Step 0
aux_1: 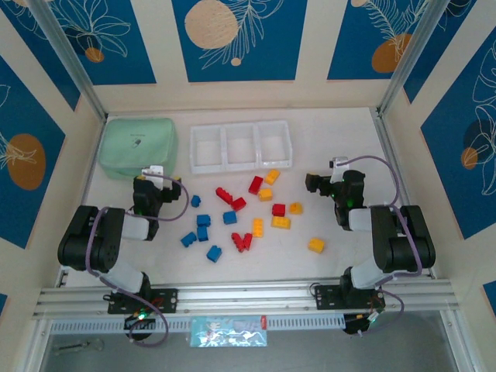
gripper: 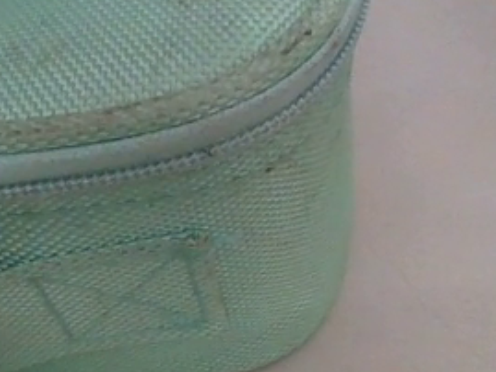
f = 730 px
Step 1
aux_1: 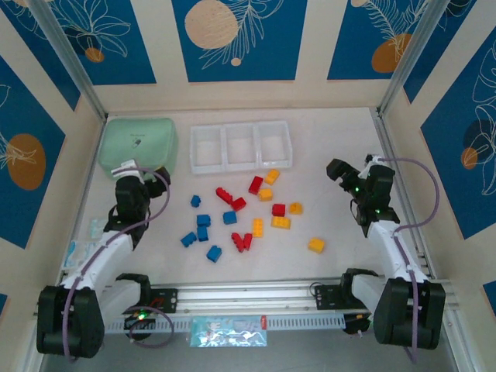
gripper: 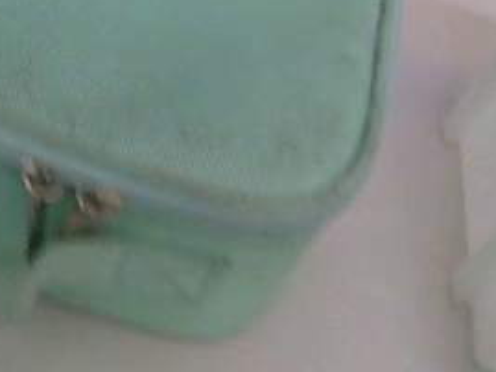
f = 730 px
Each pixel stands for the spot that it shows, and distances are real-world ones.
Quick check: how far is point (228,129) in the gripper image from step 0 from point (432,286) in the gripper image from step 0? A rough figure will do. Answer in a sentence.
My estimate is 9 cm.
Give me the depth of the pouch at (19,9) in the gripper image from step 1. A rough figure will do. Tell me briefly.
About 21 cm from the camera.
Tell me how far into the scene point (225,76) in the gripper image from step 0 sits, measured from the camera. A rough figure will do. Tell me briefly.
10 cm.
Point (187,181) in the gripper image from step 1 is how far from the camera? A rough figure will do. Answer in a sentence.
I'd say 19 cm.
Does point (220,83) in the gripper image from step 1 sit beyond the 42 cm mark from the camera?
No
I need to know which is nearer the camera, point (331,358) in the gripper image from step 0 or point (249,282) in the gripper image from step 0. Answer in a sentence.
The closer one is point (249,282) in the gripper image from step 0.
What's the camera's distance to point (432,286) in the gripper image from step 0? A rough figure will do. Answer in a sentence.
It's about 18 cm away.
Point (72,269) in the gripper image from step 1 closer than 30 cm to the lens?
Yes
